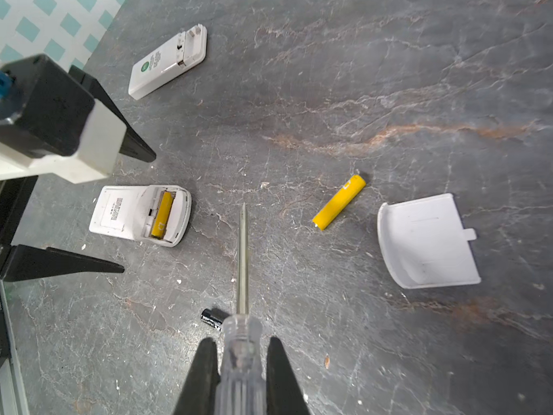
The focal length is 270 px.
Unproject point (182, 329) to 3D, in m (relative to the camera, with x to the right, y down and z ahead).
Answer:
(-0.081, 0.096, 0.222)

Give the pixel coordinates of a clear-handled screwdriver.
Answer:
(242,257)

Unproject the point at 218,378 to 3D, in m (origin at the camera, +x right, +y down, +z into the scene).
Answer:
(-0.017, 0.044, 0.075)

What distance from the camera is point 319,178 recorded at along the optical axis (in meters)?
0.216

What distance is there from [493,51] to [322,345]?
20.8 centimetres

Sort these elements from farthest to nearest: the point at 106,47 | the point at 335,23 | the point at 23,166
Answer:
the point at 106,47
the point at 335,23
the point at 23,166

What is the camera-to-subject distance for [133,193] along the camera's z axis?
0.956 feet

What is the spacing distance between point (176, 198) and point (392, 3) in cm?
24.6

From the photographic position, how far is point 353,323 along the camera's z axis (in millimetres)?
176

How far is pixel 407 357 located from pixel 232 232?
143 mm

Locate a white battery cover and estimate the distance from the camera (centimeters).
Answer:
[426, 241], 17.3 centimeters

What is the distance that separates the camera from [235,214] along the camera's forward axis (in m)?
0.236

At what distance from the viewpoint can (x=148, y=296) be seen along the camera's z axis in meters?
0.247

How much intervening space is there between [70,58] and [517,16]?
724 millimetres

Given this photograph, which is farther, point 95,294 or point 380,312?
point 95,294

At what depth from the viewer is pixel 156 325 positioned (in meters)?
0.233

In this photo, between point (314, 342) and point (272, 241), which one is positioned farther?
point (272, 241)

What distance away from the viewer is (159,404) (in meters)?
0.209

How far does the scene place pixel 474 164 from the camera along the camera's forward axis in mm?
178
